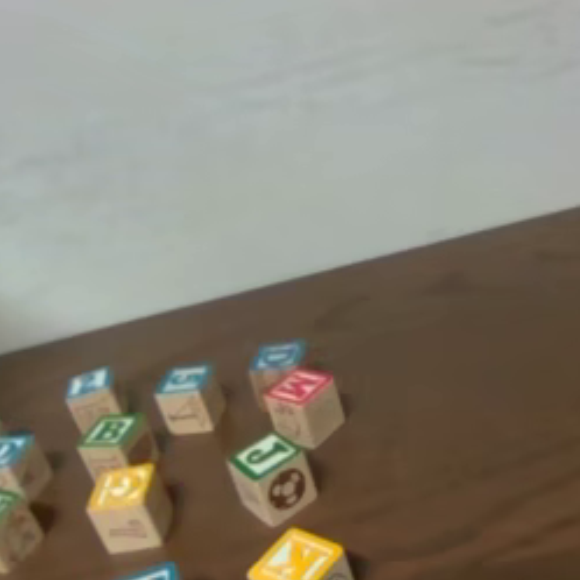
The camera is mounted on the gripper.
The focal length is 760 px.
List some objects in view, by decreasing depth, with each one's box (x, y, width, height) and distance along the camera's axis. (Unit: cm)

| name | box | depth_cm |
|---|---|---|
| wooden alphabet block | [65, 368, 58, 65] | 46.9 |
| wooden alphabet block | [156, 363, 70, 73] | 44.7 |
| wooden alphabet block | [249, 340, 58, 70] | 44.6 |
| wooden alphabet block | [77, 415, 81, 65] | 41.4 |
| wooden alphabet block | [266, 368, 79, 82] | 40.3 |
| wooden alphabet block | [86, 464, 86, 90] | 36.6 |
| wooden alphabet block | [231, 433, 86, 93] | 36.0 |

